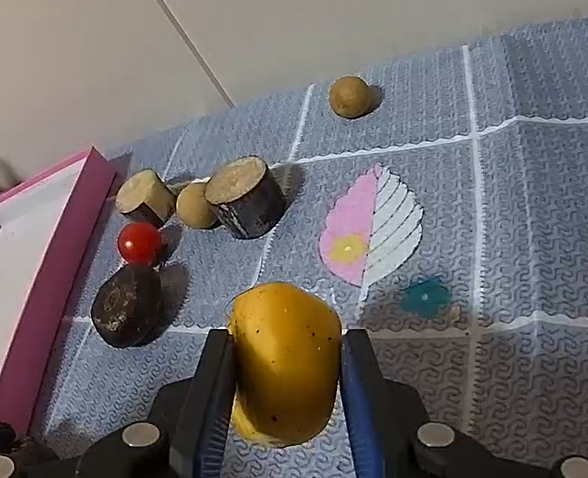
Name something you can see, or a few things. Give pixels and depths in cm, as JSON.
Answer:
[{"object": "yellow fruit", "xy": [285, 361], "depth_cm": 11.1}]

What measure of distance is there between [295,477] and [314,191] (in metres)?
0.144

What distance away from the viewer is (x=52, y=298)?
11.12 inches

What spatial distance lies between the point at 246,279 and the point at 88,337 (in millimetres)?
108

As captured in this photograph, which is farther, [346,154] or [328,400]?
[346,154]

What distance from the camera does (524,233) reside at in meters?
0.178

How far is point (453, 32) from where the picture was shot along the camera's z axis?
272 millimetres

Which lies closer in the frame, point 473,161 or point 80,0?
point 473,161

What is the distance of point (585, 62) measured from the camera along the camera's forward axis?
0.707ft

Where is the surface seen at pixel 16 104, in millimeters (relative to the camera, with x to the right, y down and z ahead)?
(-273, -129, 405)

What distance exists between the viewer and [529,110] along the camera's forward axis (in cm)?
21.4

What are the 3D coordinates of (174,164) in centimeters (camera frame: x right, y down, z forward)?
(-8.6, -5.3, 33.8)

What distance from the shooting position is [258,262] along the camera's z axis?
24.0cm

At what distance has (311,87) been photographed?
31.7cm

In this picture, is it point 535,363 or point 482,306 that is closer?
point 535,363

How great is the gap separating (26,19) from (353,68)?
268 mm

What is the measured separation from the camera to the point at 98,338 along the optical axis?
25.7 centimetres

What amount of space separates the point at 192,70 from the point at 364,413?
314 mm
